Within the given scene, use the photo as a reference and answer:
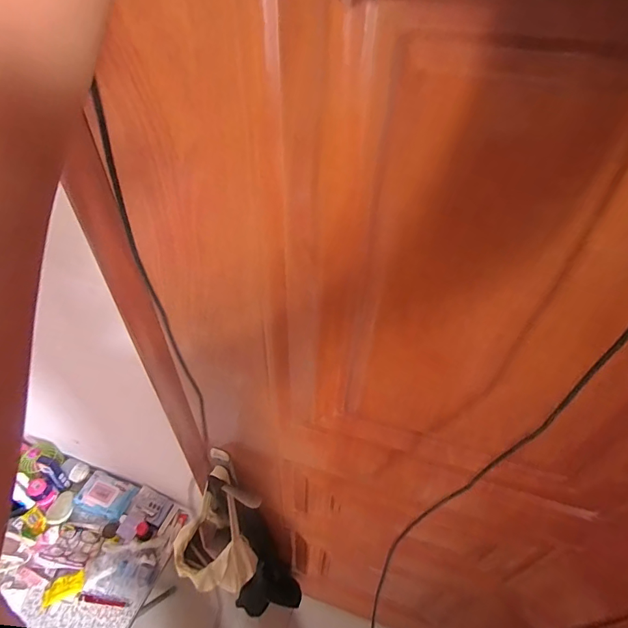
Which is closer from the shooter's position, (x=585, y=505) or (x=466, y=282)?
(x=466, y=282)

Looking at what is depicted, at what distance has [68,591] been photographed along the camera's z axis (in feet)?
3.285

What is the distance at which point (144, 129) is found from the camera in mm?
344

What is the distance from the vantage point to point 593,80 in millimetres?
238

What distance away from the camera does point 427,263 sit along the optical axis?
1.134 ft

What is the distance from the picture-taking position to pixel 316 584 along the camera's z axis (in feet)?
3.686

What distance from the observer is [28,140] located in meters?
0.144

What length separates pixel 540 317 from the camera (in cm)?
35.0

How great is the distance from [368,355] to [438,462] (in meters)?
0.228

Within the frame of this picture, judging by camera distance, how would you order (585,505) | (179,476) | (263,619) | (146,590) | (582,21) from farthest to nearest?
(263,619)
(179,476)
(146,590)
(585,505)
(582,21)

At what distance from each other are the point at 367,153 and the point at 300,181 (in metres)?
0.065

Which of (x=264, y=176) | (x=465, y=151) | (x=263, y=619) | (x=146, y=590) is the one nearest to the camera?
(x=465, y=151)

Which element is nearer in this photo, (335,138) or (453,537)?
(335,138)

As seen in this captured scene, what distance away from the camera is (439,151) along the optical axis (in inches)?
11.34

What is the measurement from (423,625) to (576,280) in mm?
1226

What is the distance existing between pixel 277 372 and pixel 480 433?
0.902 feet

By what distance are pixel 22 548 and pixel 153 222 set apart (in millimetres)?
1170

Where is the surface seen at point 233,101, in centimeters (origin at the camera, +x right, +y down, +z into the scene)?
(-6.4, -16.9, 30.6)

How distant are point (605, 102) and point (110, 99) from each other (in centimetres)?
37.8

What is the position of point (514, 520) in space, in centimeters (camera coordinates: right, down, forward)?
(32.0, 33.0, 61.5)

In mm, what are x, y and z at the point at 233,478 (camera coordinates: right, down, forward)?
(-169, 345, 809)

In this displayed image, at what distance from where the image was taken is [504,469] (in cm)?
53.7

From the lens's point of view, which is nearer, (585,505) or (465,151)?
(465,151)
